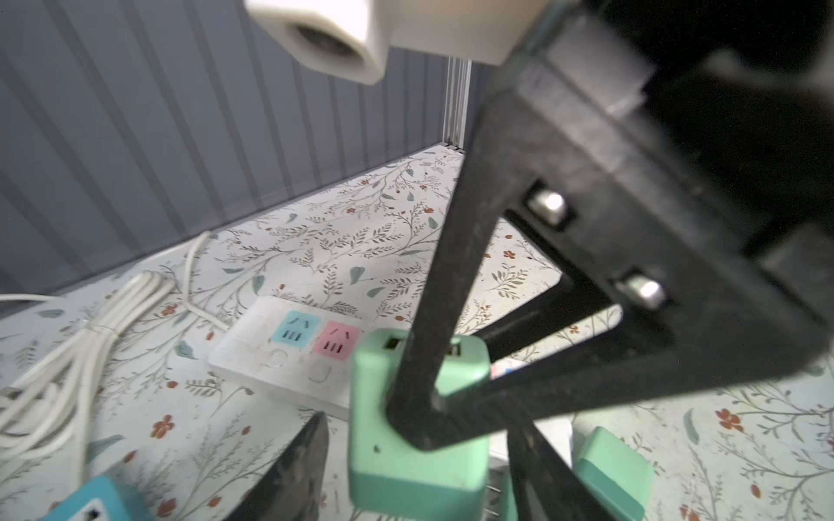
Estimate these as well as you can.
(1) how far forward must the claw go to be level with the blue square socket at x=296, y=330
Give it in centimeters.
Solution: around 15.6 centimetres
(2) Is the blue square socket at x=296, y=330 left or right of the robot hand?
Solution: left
